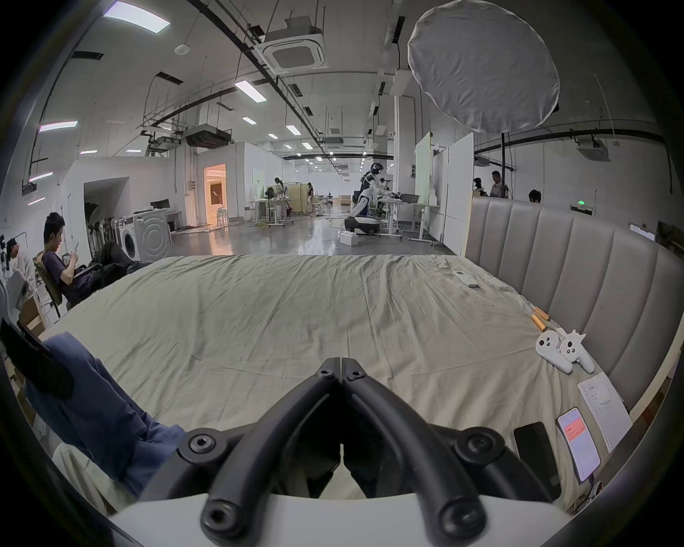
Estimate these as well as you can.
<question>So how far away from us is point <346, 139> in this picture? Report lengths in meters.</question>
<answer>roughly 6.668 meters</answer>
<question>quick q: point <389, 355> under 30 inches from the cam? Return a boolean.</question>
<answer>true</answer>
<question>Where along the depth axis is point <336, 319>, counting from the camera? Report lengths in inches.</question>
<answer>roughly 19.6 inches</answer>
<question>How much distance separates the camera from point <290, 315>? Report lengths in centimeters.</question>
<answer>roughly 50.9 centimeters</answer>
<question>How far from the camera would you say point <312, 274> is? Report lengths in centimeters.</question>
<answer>roughly 78.2 centimeters</answer>
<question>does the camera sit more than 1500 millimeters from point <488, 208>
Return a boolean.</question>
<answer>false</answer>
